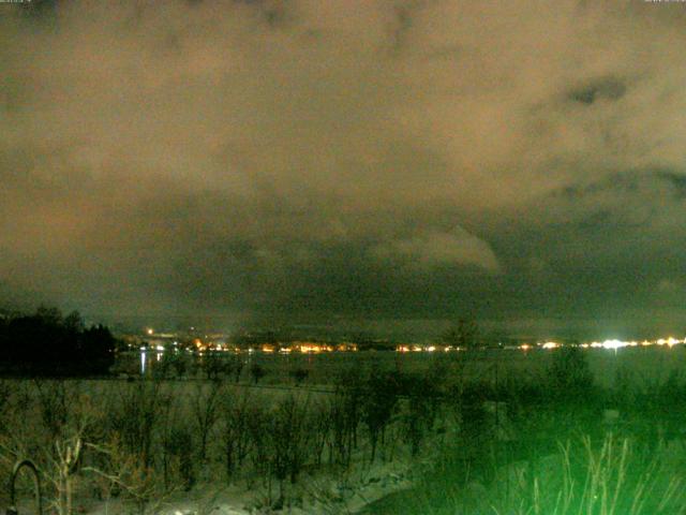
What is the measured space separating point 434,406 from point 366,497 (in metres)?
10.8

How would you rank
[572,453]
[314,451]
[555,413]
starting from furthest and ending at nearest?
[314,451] → [555,413] → [572,453]

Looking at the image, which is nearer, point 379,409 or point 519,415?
point 519,415

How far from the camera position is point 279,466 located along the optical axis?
20.5m

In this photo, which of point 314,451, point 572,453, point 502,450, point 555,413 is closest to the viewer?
point 572,453

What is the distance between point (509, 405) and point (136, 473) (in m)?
13.1

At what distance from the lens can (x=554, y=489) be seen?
8938 millimetres

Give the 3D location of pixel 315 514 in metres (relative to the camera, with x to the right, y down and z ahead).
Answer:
(-0.63, 5.93, 17.95)

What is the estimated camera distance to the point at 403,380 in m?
33.3

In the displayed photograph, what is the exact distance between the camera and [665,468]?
8742 millimetres

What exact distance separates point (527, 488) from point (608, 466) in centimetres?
179

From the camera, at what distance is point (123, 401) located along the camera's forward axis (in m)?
21.0

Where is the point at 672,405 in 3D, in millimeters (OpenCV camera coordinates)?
(9455, 4228, 22281)

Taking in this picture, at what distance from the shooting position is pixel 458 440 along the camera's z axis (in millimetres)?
15242

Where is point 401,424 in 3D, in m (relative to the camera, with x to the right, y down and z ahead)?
(2.16, 6.17, 28.73)

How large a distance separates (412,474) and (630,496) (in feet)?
20.1

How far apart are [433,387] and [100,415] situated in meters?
16.3

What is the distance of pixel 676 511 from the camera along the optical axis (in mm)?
7805

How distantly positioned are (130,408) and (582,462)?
46.6 ft

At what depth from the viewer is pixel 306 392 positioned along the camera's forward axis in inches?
1714

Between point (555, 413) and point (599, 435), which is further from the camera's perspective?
point (555, 413)

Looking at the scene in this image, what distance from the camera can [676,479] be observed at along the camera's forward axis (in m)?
8.45

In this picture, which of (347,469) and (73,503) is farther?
(347,469)
